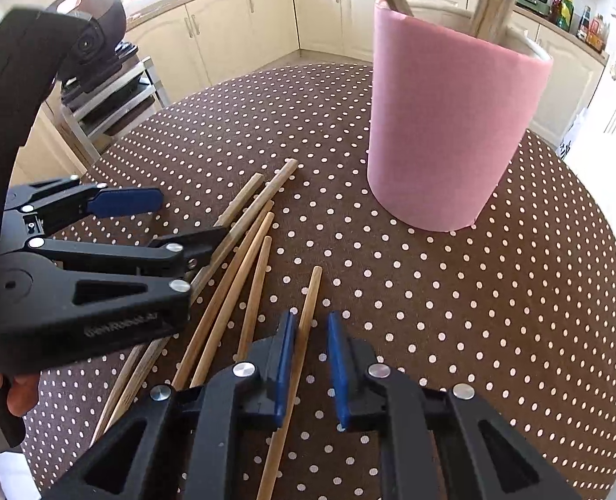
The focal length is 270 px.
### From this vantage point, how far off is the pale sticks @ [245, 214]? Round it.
Approximately 0.15 meters.

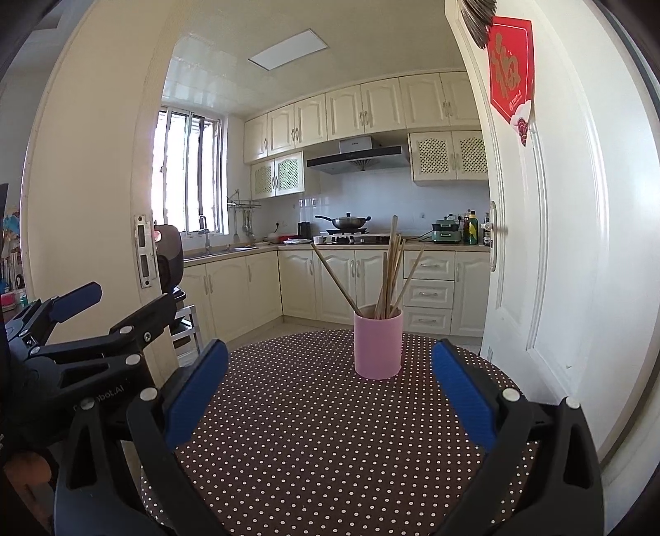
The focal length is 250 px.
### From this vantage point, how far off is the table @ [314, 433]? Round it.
Approximately 0.25 meters.

